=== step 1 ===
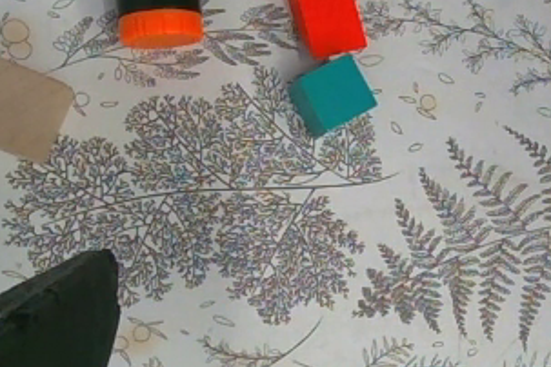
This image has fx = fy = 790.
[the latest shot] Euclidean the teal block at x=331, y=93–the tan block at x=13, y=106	12 centimeters.
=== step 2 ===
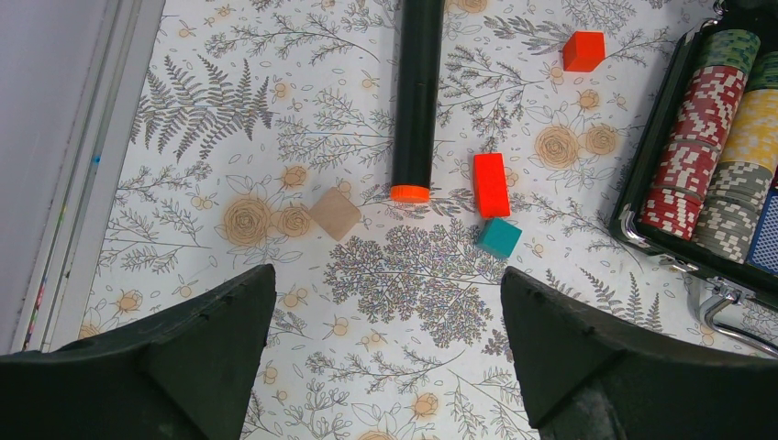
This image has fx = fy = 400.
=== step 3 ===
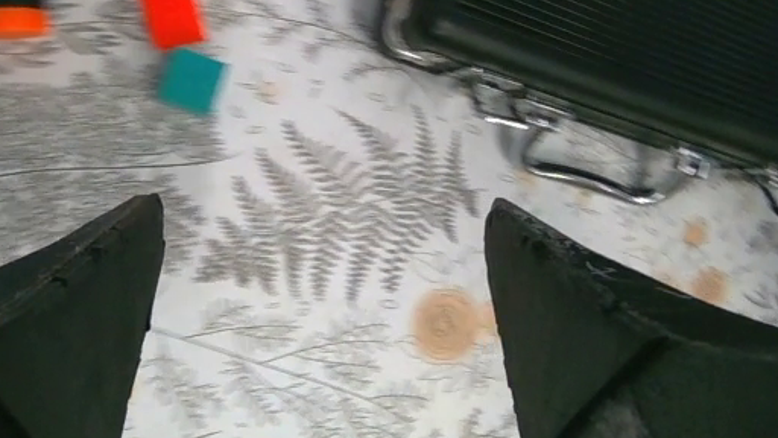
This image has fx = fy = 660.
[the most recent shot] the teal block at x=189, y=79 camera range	29 centimeters.
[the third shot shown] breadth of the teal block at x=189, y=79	3 centimeters.
